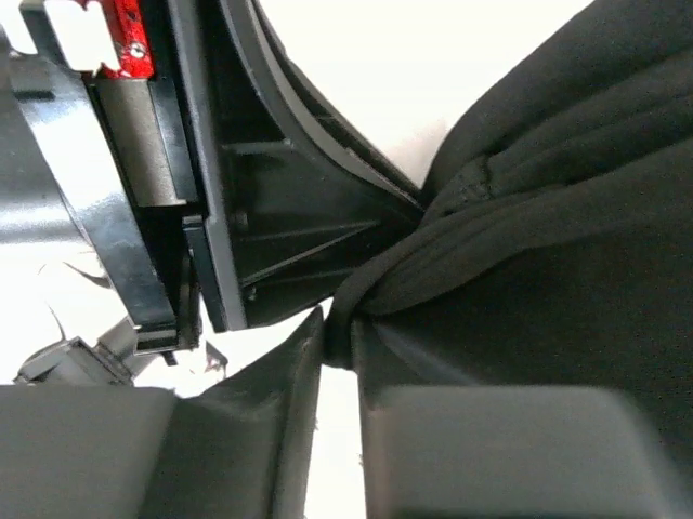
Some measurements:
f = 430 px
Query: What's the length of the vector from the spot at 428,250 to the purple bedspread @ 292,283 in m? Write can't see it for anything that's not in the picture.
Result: can't see it
Query: What's the camera depth reading for the clothing @ 564,216 in m? Write can't see it for anything that's not in the picture.
Result: The camera is 0.111 meters from the clothing @ 564,216.
